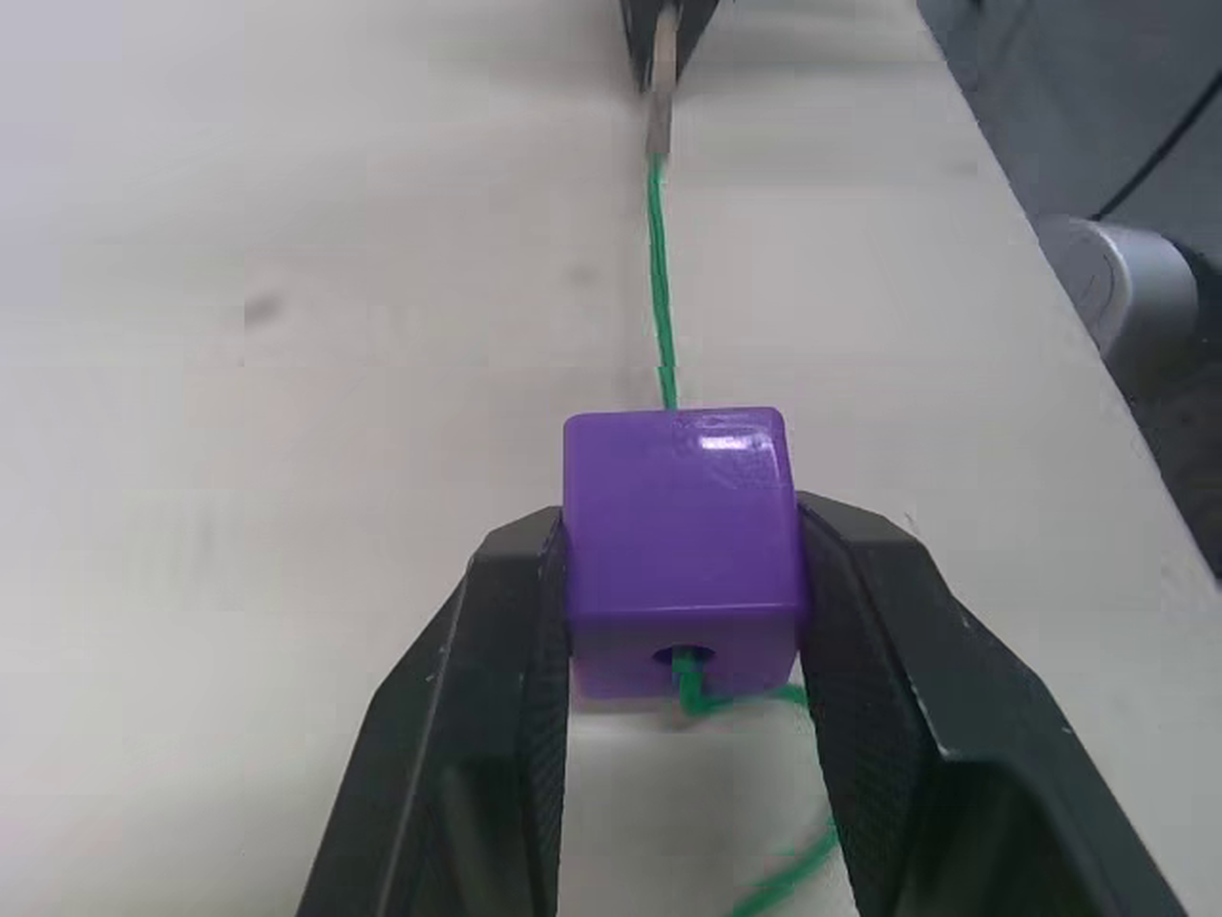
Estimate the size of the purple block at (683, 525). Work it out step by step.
Actual size: about 2.9 cm
Edge pixels: (679, 412), (688, 645)
Size in the image = sqrt((688 - 679)^2 + (645 - 412)^2) = 233 px
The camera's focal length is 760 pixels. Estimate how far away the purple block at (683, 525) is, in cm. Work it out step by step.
Distance from the camera = focal length * actual size / size in the image = 760 * 2.9 / 233 = 9.5 cm
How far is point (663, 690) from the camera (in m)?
0.100
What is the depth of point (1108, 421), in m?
0.143
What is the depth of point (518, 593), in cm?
7.3
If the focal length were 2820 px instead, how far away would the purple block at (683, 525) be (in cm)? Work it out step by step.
Distance from the camera = focal length * actual size / size in the image = 2820 * 2.9 / 233 = 35.1 cm
